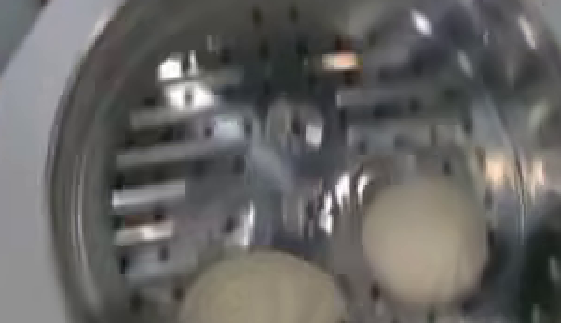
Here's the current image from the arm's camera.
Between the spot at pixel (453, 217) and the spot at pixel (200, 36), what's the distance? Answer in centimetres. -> ~18.4 centimetres
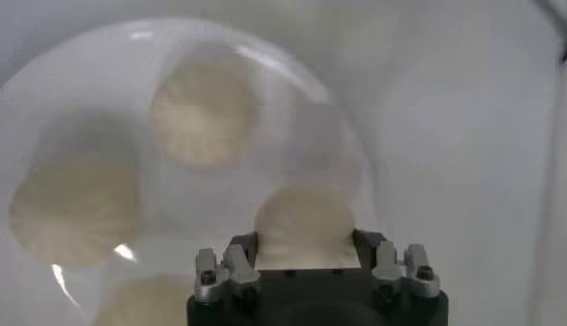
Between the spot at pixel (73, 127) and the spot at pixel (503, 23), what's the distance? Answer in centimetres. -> ~43.4 centimetres
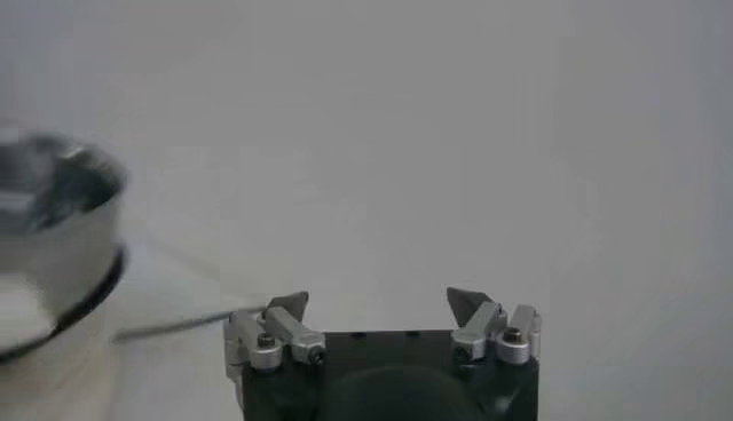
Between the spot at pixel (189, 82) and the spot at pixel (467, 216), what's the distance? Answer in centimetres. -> ~41.2 centimetres
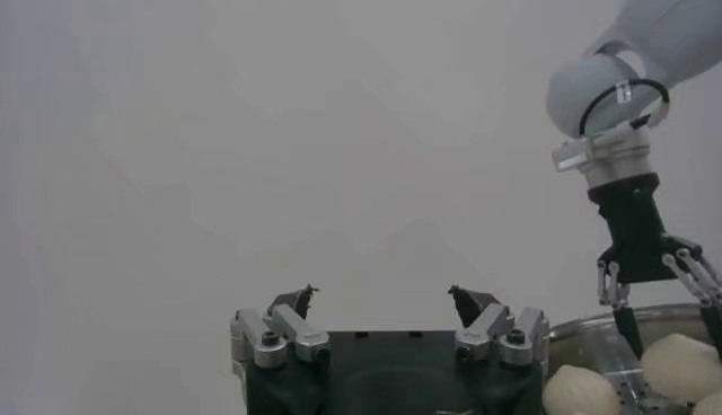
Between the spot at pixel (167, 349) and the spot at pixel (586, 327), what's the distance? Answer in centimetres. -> ~64.1 centimetres
